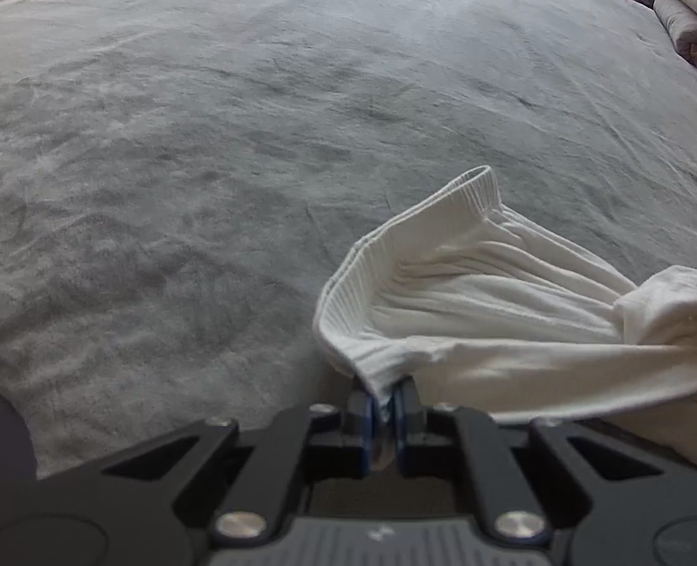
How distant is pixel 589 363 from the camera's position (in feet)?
0.624

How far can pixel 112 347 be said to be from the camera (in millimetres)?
198

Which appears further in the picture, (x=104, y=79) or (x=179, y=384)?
(x=104, y=79)

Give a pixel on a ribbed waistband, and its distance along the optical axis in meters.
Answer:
(419, 220), 0.230 meters

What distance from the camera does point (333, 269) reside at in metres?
0.247

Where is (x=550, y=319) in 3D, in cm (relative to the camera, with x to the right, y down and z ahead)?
(9.8, 1.8, 21.8)

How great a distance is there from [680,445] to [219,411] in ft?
0.756

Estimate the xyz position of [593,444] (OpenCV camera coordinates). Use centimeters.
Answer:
(4.8, 3.2, 8.1)

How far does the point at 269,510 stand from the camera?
0.065 metres

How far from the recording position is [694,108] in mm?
563

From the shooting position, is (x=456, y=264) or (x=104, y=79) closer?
(x=456, y=264)

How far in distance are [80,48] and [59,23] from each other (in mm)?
92

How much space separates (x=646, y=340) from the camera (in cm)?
20.5

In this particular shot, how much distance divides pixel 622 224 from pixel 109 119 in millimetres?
391

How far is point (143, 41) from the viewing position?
0.374 m

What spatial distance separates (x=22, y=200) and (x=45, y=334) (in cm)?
10.0

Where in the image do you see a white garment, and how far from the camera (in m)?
(514, 308), 0.216 m

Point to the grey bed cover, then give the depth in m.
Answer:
(194, 111), 0.311 m

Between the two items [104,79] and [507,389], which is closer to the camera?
[507,389]

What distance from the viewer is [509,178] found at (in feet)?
1.083
